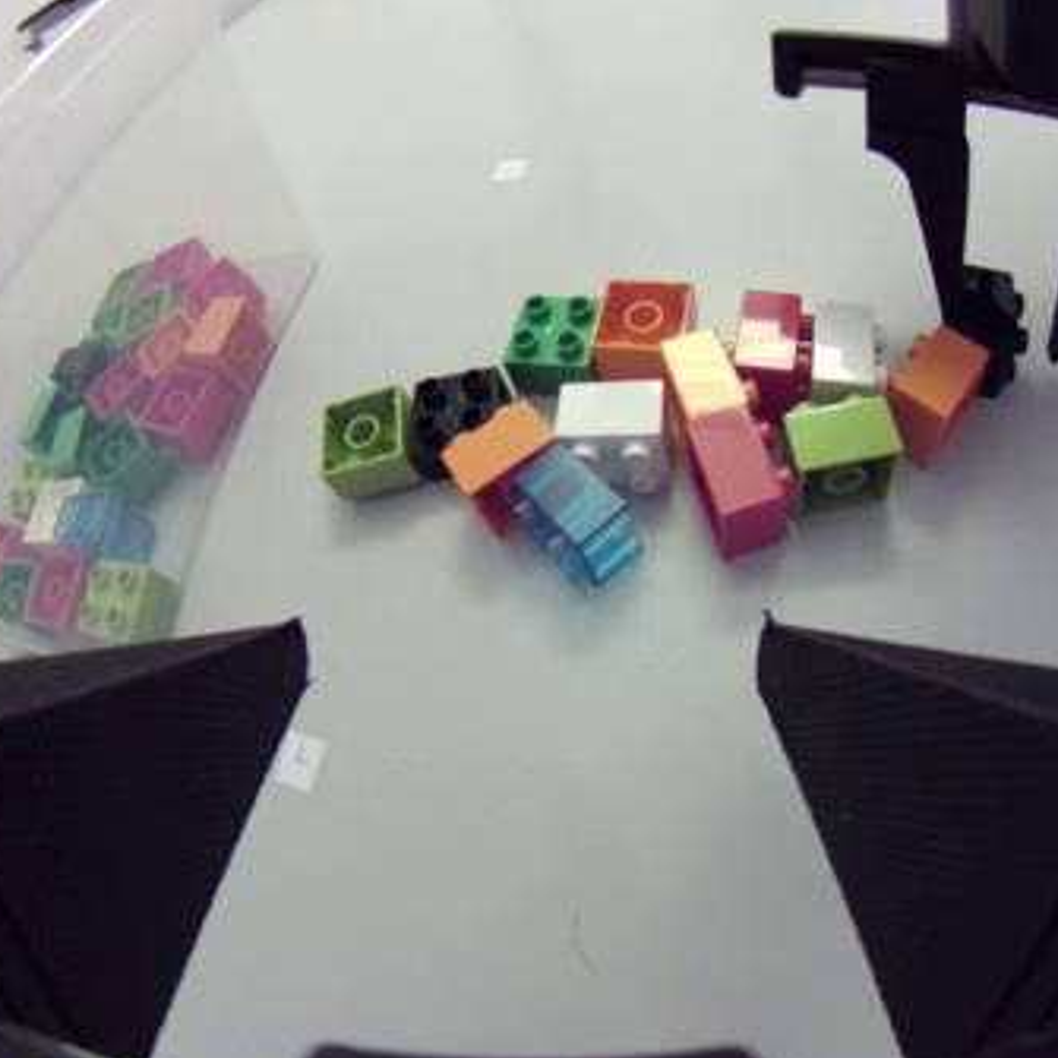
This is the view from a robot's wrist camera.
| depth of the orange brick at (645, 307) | 24.2 cm |
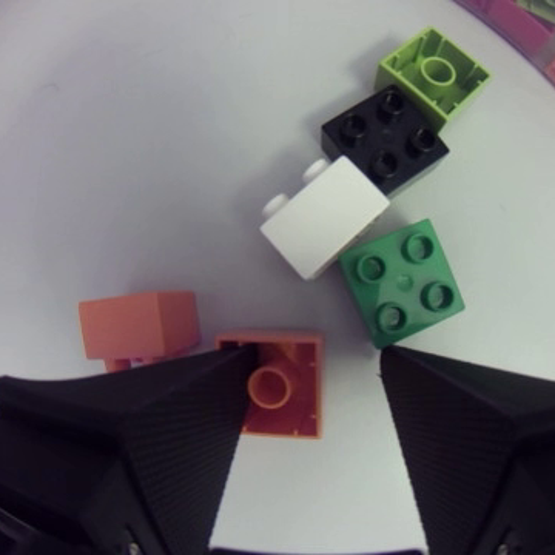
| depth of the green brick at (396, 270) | 10.4 cm |
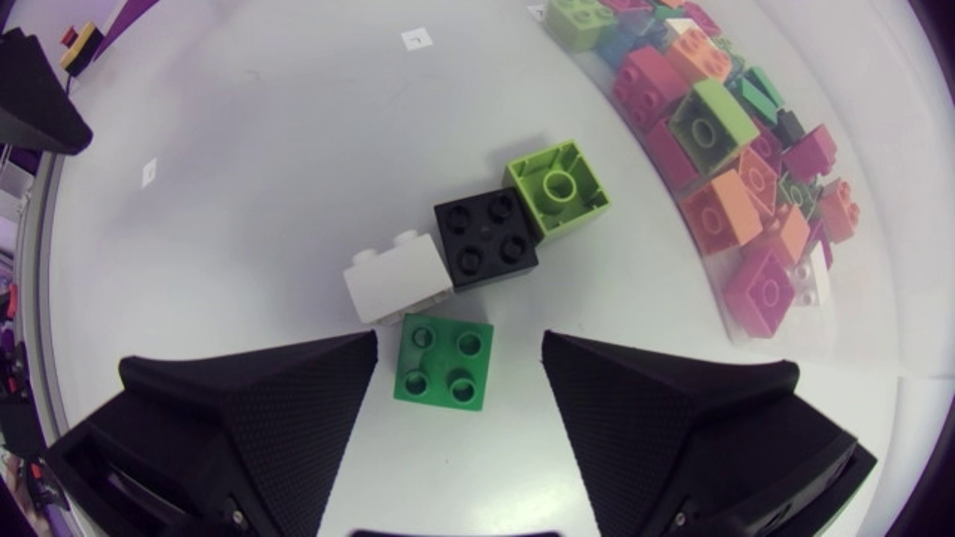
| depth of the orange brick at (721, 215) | 11.4 cm |
